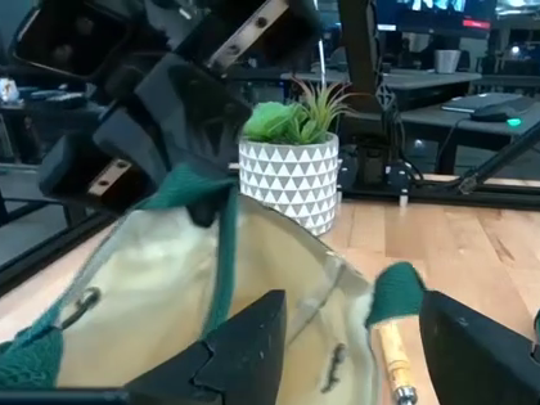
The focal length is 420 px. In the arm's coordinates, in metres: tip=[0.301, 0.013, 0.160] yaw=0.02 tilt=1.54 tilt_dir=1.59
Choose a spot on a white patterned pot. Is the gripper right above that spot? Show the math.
White patterned pot: at (288, 174)
Going straight down, the gripper lands: below the picture
Gap right in the picture: about -0.041 m
Gap up in the picture: about 0.413 m
Picture right, in the arm's axes = (cos(yaw), sin(yaw)) = (cos(0.02), sin(0.02)) = (1.000, 0.020)
Picture up, in the arm's axes = (-sin(yaw), cos(yaw)) = (-0.020, 1.000)
Move = gap right * picture right + gap up * picture up = -0.041 * (1.000, 0.020) + 0.413 * (-0.020, 1.000) = (-0.049, 0.412) m
Target = tip + move = (0.301, 0.013) + (-0.049, 0.412) = (0.252, 0.425) m
Length of the move = sqrt((-0.049)^2 + 0.412^2) = 0.415 m
Lined up (within 0.02 m)? 0.415 >= 0.02, so no
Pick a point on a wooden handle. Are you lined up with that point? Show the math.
Wooden handle: at (396, 360)
Going straight down, the gripper lands: below the picture
Gap right in the picture: about 0.065 m
Gap up in the picture: about 0.185 m
Picture right, in the arm's axes = (cos(yaw), sin(yaw)) = (cos(0.02), sin(0.02)) = (1.000, 0.020)
Picture up, in the arm's axes = (-sin(yaw), cos(yaw)) = (-0.020, 1.000)
Move = gap right * picture right + gap up * picture up = 0.065 * (1.000, 0.020) + 0.185 * (-0.020, 1.000) = (0.061, 0.186) m
Target = tip + move = (0.301, 0.013) + (0.061, 0.186) = (0.362, 0.199) m
Length of the move = sqrt(0.061^2 + 0.186^2) = 0.196 m
Lined up (within 0.02 m)? 0.196 >= 0.02, so no
